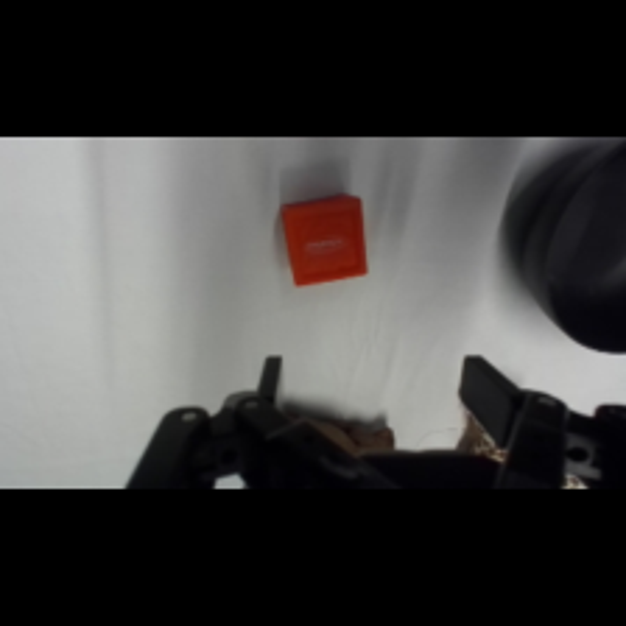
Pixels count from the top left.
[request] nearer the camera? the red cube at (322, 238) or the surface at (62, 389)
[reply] The red cube at (322, 238)
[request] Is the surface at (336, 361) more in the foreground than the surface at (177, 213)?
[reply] No
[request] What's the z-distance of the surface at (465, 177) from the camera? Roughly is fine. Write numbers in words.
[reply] Two hundred seventy-eight millimetres
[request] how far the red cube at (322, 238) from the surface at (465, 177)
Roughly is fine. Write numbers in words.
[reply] One hundred thirty-nine millimetres
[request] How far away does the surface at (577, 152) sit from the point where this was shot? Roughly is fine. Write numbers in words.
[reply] Two hundred seventy-seven millimetres
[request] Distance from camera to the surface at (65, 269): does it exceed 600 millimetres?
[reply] No
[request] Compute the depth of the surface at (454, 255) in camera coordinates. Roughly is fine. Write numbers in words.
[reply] Three hundred one millimetres
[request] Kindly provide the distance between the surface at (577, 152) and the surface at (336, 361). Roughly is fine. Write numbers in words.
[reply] Two hundred sixty-nine millimetres
